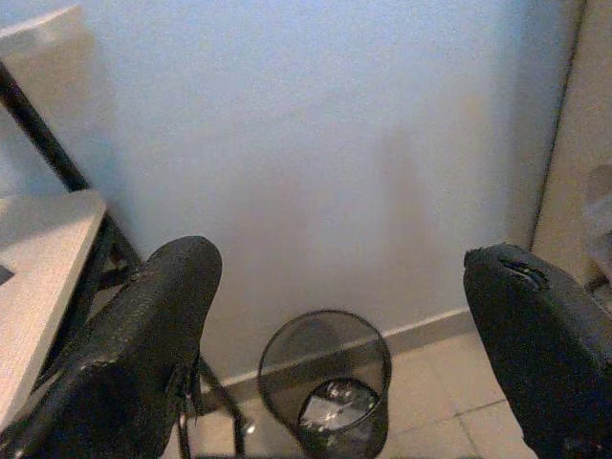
Distance from camera to the spot at pixel [393, 432]: does it exceed 40 centimeters?
(1) Yes
(2) No
1
What's the as-the-crow-flies distance from the spot at pixel [449, 161] to the spot at pixel [393, 432]?
(1) 60.2 centimeters
(2) 96.4 centimeters
1
Which of the spot at pixel [535, 363] and the spot at pixel [109, 208] is the camera farther from?
(1) the spot at pixel [535, 363]
(2) the spot at pixel [109, 208]
2
How much farther away does the spot at pixel [449, 161] sit than the spot at pixel [227, 21]?
(1) 19.5 centimeters
(2) 32.3 centimeters
(3) 11.8 centimeters
1
